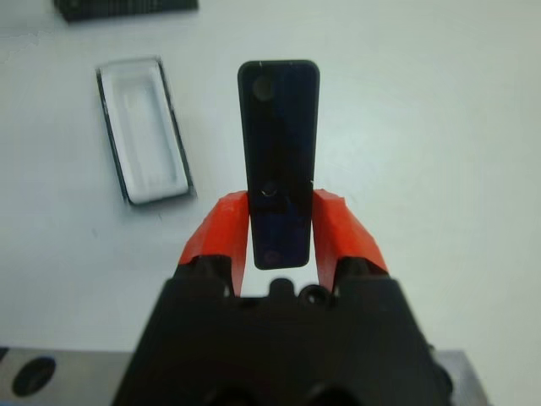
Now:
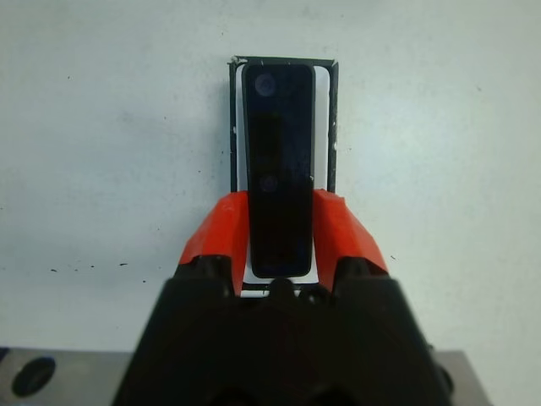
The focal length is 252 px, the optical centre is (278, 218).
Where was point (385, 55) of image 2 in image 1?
[202, 57]
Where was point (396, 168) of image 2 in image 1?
[230, 119]
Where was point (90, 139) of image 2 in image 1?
[20, 145]
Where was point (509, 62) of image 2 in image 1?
[284, 43]
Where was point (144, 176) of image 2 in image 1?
[59, 160]
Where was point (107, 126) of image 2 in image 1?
[30, 135]
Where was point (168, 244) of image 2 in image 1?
[84, 201]
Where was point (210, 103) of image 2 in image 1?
[95, 106]
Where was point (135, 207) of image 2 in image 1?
[56, 181]
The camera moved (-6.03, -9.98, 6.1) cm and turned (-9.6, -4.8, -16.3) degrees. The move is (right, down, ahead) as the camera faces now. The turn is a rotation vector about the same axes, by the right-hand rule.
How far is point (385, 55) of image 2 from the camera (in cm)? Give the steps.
Match in image 1: (202, 57)
Lens distortion: small
Without the rotation = (202, 57) rotated by (9.6, 4.8, 16.3) degrees = (275, -21)
Shift in x = 275 − 385 = -110 px
Pixels from centre = 275 − 278 = -3 px
Depth = (focal length × move right − pixels from centre × move ahead) ÷ shift = (252 × (-6.03) − (-3) × 6.1) ÷ (-110) = (-1519.56 − (-18.3)) ÷ (-110) = -1501.26 ÷ (-110) = 13.6 cm
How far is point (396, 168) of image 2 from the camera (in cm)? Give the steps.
Match in image 1: (230, 119)
Lens distortion: small
Without the rotation = (230, 119) rotated by (9.6, 4.8, 16.3) degrees = (286, 60)
Shift in x = 286 − 396 = -110 px
Pixels from centre = 286 − 278 = 8 px
Depth = (focal length × move right − pixels from centre × move ahead) ÷ shift = (252 × (-6.03) − 8 × 6.1) ÷ (-110) = (-1519.56 − 48.8) ÷ (-110) = -1568.36 ÷ (-110) = 14.3 cm
